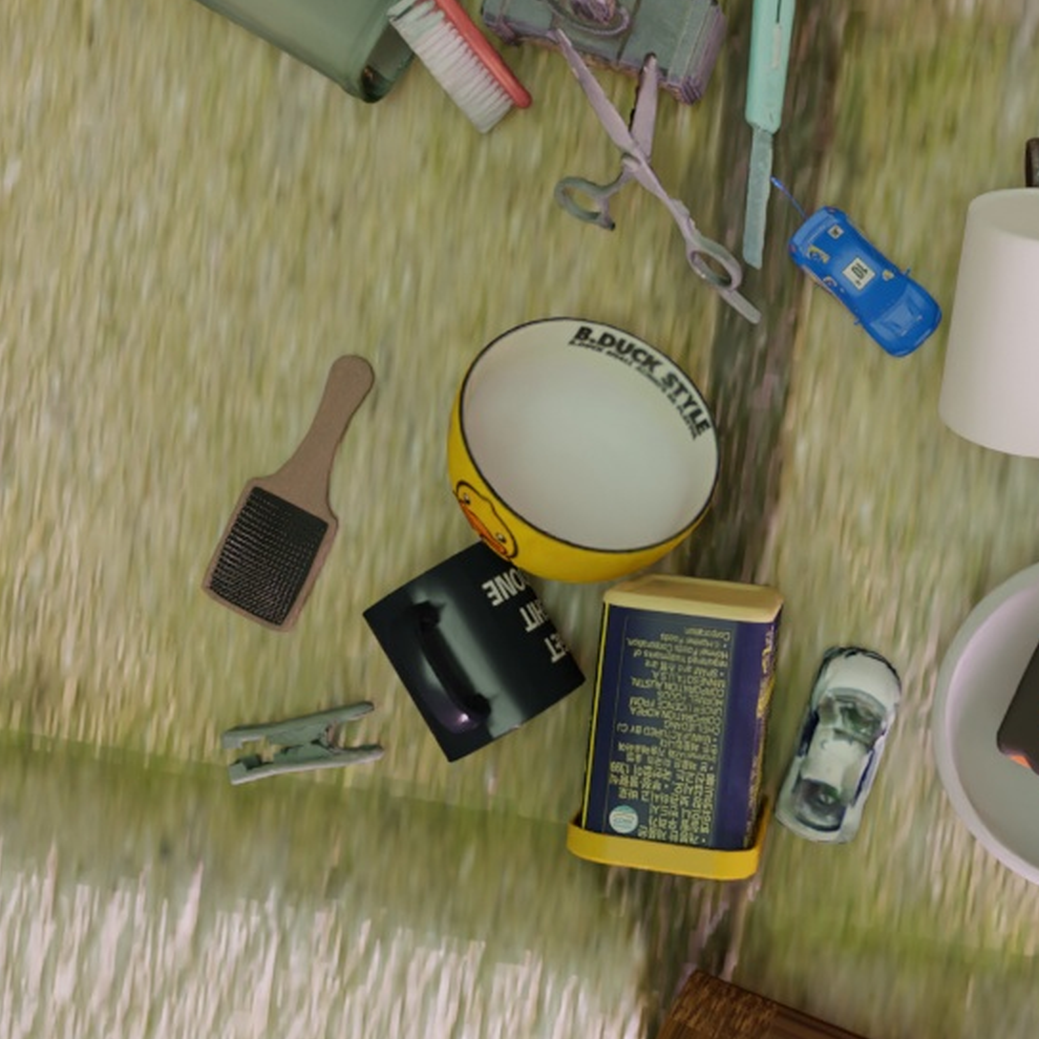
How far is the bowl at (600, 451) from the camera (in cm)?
76.2
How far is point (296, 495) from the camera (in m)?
0.81
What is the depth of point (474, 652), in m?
0.73
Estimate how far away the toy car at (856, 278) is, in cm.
75.0
